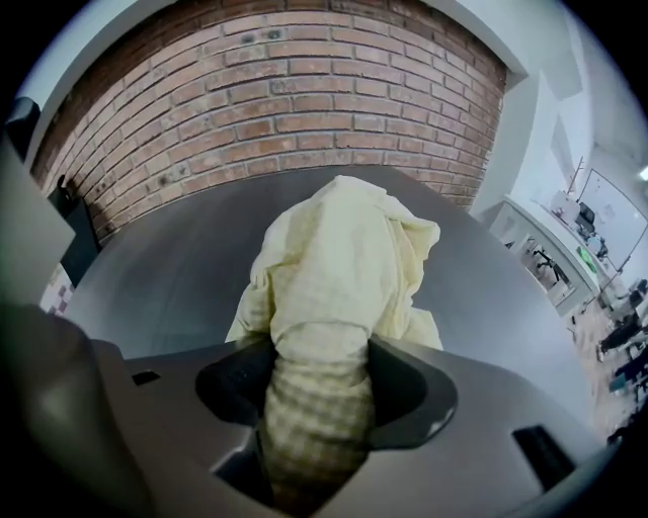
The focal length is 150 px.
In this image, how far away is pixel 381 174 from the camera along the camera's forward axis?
0.398 meters

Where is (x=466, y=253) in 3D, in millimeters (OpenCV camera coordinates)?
(201, -12, 172)

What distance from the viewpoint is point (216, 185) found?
0.416m

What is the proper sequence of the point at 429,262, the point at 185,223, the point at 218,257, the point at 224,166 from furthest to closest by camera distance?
the point at 224,166
the point at 185,223
the point at 218,257
the point at 429,262

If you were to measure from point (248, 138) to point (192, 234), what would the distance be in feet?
1.080

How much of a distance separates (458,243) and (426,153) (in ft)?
1.710

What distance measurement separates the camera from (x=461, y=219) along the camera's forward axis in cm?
23.6

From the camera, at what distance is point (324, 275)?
3.30 inches

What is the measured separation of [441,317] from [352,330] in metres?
0.103

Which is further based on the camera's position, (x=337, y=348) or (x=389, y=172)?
(x=389, y=172)

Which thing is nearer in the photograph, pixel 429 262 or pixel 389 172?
pixel 429 262

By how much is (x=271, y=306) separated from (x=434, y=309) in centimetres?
14.2

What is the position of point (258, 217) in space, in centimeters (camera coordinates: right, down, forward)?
(-11.4, -7.8, 25.0)

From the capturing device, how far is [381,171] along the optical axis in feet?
1.378

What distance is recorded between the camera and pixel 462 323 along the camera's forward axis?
110 mm

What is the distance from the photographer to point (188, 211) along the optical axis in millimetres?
305

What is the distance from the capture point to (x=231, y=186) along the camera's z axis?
385 millimetres
